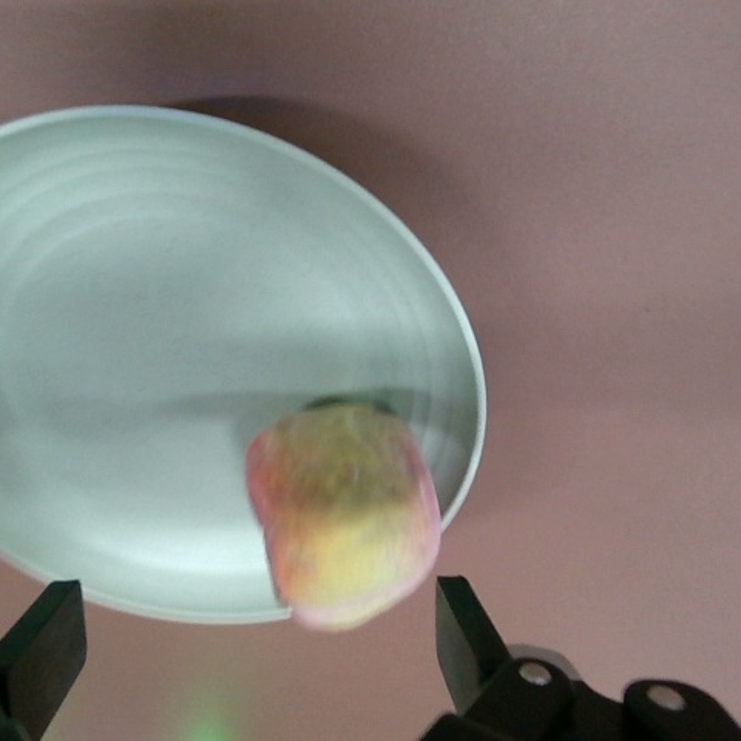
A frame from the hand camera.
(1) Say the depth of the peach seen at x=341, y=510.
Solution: It's roughly 18.9 cm from the lens.
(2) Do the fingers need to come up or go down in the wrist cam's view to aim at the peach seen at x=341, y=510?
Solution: Up, as the camera sees it.
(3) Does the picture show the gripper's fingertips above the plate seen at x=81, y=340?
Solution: No.
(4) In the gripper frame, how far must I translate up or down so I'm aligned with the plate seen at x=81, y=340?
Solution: 6.4 cm up in the wrist view.
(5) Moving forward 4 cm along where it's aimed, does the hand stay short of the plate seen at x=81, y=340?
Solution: Yes.
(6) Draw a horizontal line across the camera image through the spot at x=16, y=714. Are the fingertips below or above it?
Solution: In the camera image, the fingertips are above the spot at x=16, y=714.
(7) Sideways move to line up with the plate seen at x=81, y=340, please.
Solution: I'd say 7.1 cm left.
